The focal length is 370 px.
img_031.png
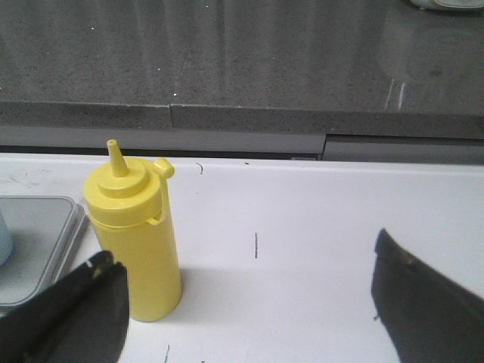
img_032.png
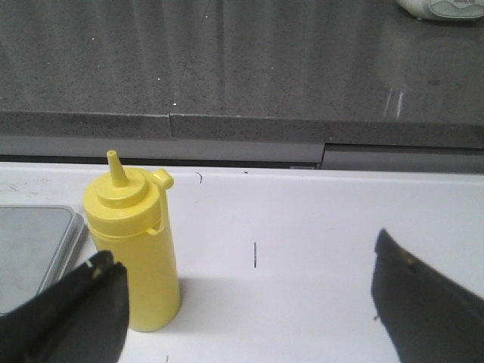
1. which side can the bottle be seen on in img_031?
left
